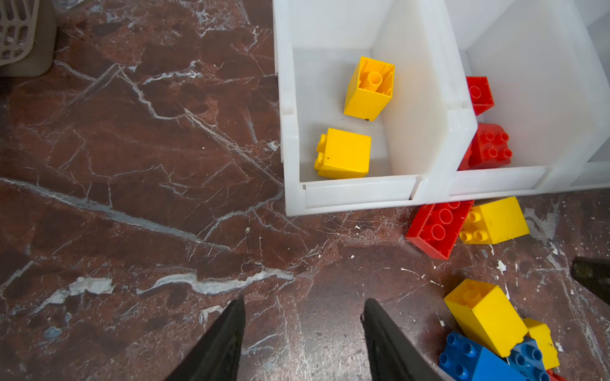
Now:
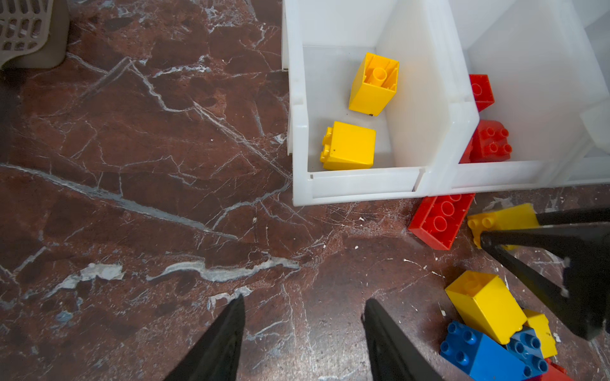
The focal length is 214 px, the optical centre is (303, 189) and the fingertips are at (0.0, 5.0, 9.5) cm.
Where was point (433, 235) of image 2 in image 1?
[431, 244]
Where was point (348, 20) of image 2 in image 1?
[342, 23]
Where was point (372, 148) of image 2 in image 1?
[367, 155]
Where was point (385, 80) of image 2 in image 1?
[380, 84]
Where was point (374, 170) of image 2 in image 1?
[369, 179]
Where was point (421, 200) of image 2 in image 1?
[418, 208]
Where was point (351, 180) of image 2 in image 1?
[345, 190]
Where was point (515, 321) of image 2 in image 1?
[516, 332]
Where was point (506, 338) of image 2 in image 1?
[506, 350]
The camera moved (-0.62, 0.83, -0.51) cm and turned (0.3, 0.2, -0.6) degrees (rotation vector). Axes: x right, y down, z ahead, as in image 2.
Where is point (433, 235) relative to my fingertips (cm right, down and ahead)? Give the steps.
Match in image 1: (431, 244)
Lens distortion: small
Corrected for the turn = (431, 244) rotated by (-0.3, -0.2, 0.6) degrees = (430, 246)
Parallax in y = 246 - 235 = 11 px
Pixels from centre = 246 - 189 = 57 px
Depth = (focal length * move down - pixels from centre * move ahead) / parallax = (214 * 0.83 - 57 * (-0.51)) / 11 = (177.62 - (-29.07)) / 11 = 206.69 / 11 = 18.8 cm
Right of the camera ~ 11.4 cm
Down from the camera ~ 3.8 cm
From the fingertips = (right, down, depth) - fingertips = (11.4, 3.8, 18.8) - (0.0, 5.0, 9.5) = (11.4, -1.2, 9.3) cm
Between the fingers? no
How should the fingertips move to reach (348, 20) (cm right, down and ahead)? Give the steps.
Match in image 1: (342, 23)
Lens distortion: small
Corrected for the turn = (342, 23) rotated by (-0.3, -0.2, 0.6) degrees = (343, 25)
Parallax in x = 343 - 348 = -5 px, too small to triangulate
Depth by eye ~ 21.4 cm
Right of the camera ~ 4.5 cm
Down from the camera ~ -15.8 cm
From the fingertips = (right, down, depth) - fingertips = (4.5, -15.8, 21.4) - (0.0, 5.0, 9.5) = (4.5, -20.8, 11.9) cm
Between the fingers? no
